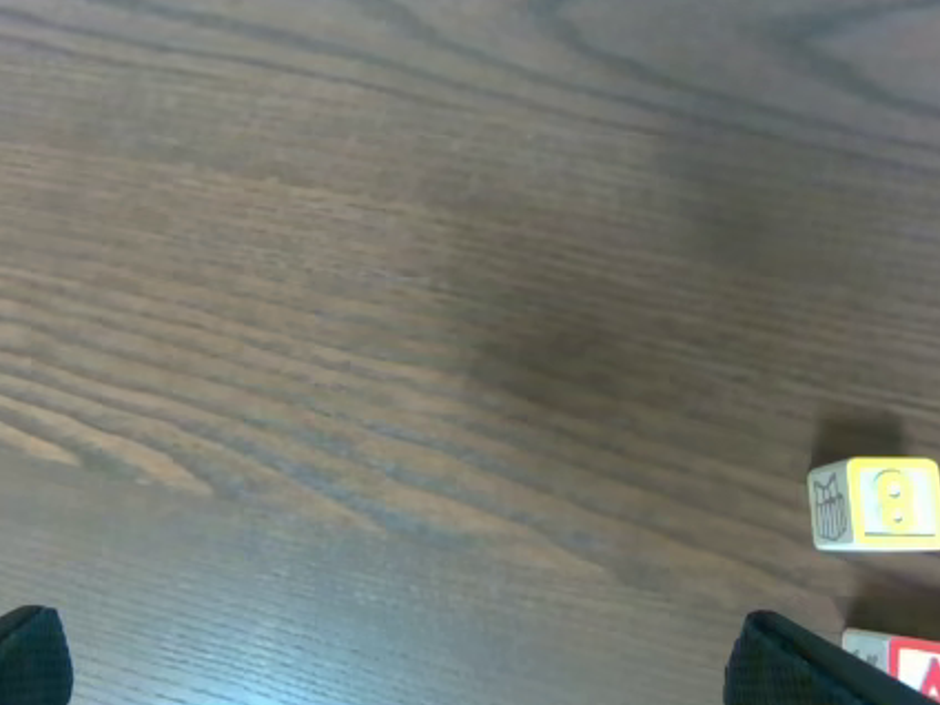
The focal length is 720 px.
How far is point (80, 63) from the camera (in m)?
0.352
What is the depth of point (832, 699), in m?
0.073
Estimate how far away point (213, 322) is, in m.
0.311
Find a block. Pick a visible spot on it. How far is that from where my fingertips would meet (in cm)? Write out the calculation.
Where the fingertips would meet: pixel (384, 648), depth ≈ 9.5 cm
Block: pixel (876, 493), depth ≈ 23.9 cm
Ahead = object depth - fingertip depth = 23.9 - 9.5 = 14.4 cm
Right of the fingertips ≈ 16.3 cm
Down from the fingertips ≈ 0.0 cm
Distance = √(ahead² + right² + down²) = √(14.4² + 16.3² + 0.0²) = 21.7 cm
